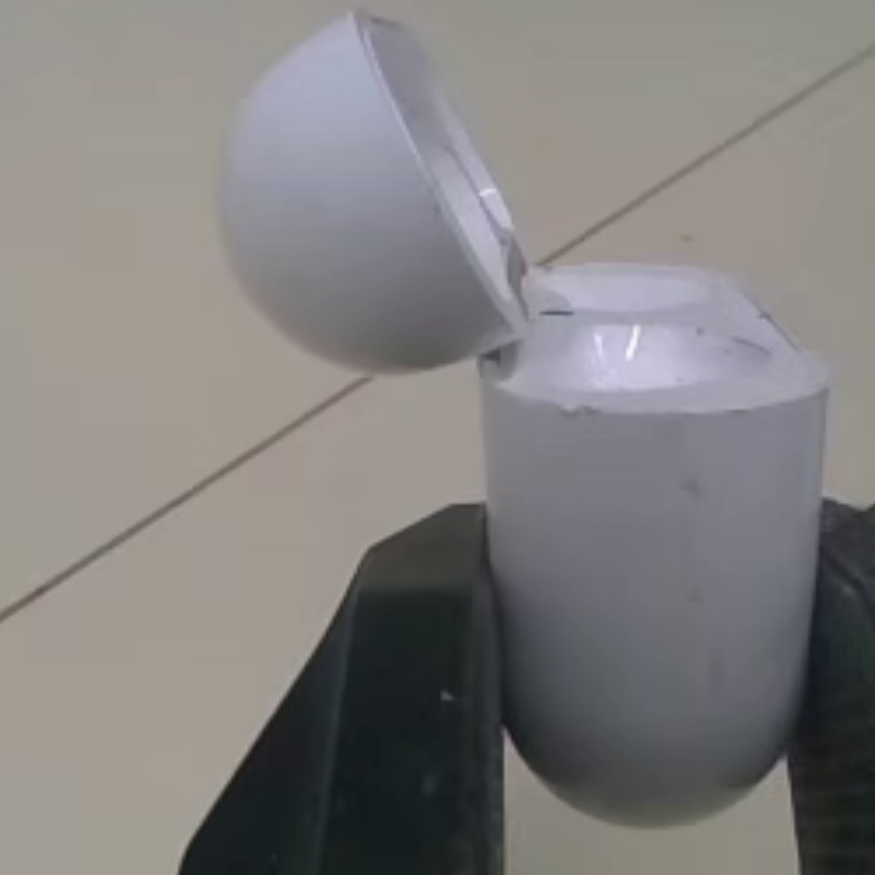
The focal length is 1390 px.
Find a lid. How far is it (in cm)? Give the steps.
Pixel: (362, 208)
Endpoints: (279, 65), (438, 366)
Apparent size = √((438 − 279)² + (366 − 65)²) = 340 px
Real size ≈ 1.9 cm
Distance = focal length × real size ÷ apparent size = 1390 × 1.9 ÷ 340 = 7.8 cm
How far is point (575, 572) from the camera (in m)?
0.077
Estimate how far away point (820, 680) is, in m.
0.081
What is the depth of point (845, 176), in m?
0.434
